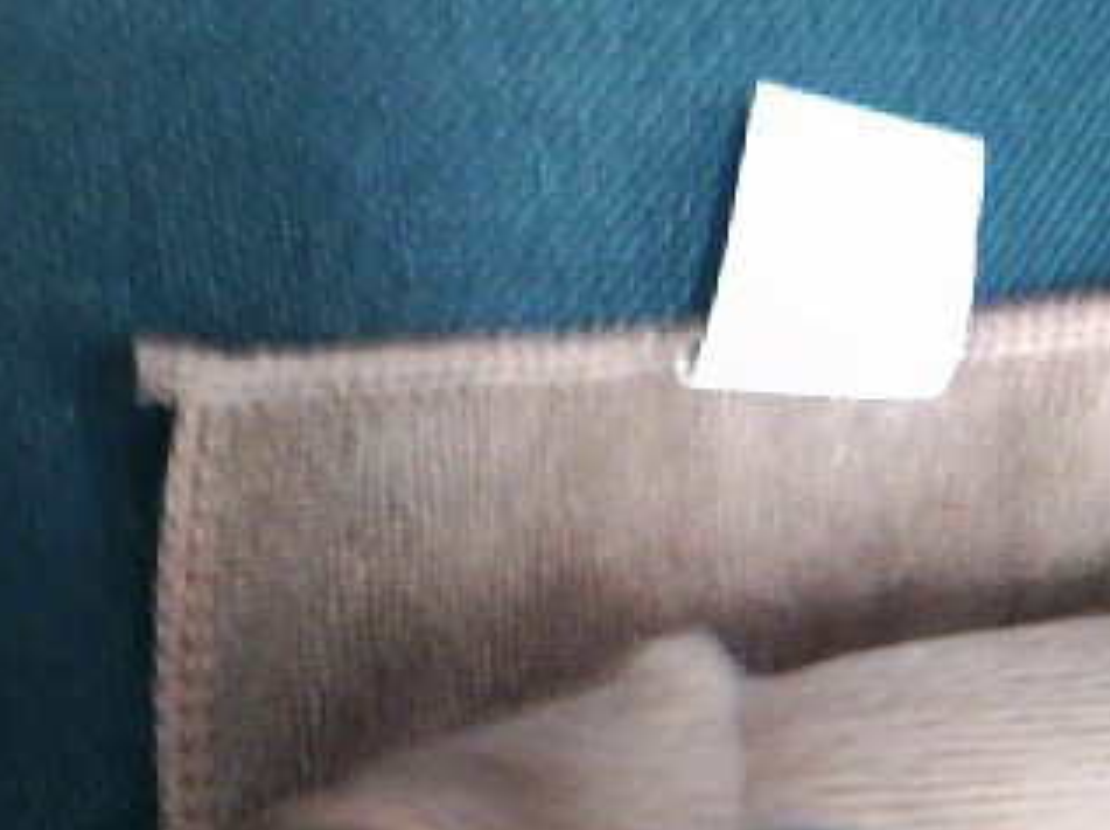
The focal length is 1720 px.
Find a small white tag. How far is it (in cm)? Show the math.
Location: (835, 246)
Edge pixels: (821, 392), (882, 112)
Size in the image = √((882 − 821)² + (392 − 112)²) = 287 px
Real size ≈ 3.2 cm
Depth = focal length × real size / size in the image = 1720 × 3.2 / 287 = 19.2 cm
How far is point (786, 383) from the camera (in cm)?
18.5
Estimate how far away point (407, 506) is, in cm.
16.8
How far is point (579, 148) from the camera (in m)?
0.18
